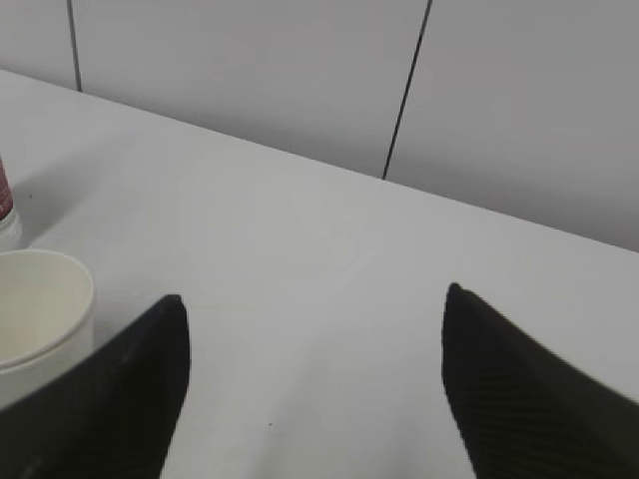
Which do the jaws come closer to, the cup at (47, 289) or the bottle at (10, 220)? Answer in JSON. Answer: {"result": "cup"}
